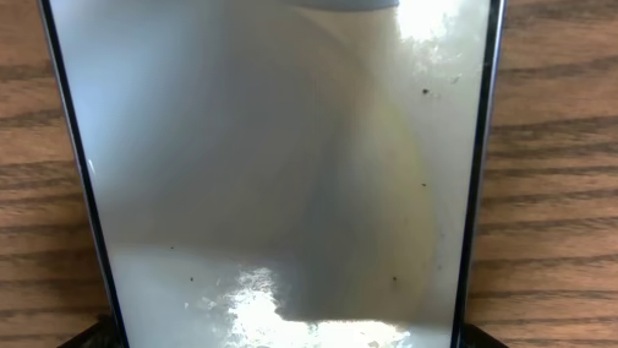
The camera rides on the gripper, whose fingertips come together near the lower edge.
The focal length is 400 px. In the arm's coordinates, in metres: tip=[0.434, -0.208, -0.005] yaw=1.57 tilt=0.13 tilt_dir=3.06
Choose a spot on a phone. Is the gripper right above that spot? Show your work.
Phone: at (277, 99)
Where the gripper would land: (292, 341)
Gap right in the picture: about -0.003 m
Gap up in the picture: about 0.056 m
Picture right, in the arm's axes = (cos(yaw), sin(yaw)) = (cos(1.57), sin(1.57)) = (0.001, 1.000)
Picture up, in the arm's axes = (-sin(yaw), cos(yaw)) = (-1.000, 0.001)
Move = gap right * picture right + gap up * picture up = -0.003 * (0.001, 1.000) + 0.056 * (-1.000, 0.001) = (-0.056, -0.003) m
New position = tip + move = (0.434, -0.208) + (-0.056, -0.003) = (0.378, -0.211) m
Length of the move = sqrt((-0.056)^2 + (-0.003)^2) = 0.056 m
Lined up (within 0.02 m)? 0.056 >= 0.02, so no
